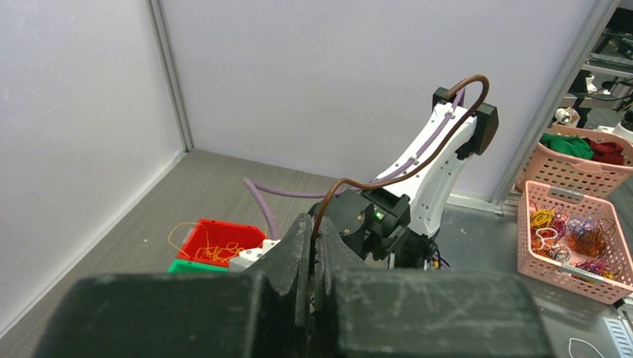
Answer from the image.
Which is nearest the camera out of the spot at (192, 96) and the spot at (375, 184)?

the spot at (375, 184)

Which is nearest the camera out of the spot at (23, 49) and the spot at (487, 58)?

the spot at (23, 49)

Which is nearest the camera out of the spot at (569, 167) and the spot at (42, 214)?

the spot at (42, 214)

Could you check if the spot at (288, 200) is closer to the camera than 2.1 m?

yes

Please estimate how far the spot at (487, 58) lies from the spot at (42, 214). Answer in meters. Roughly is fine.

1.04 m

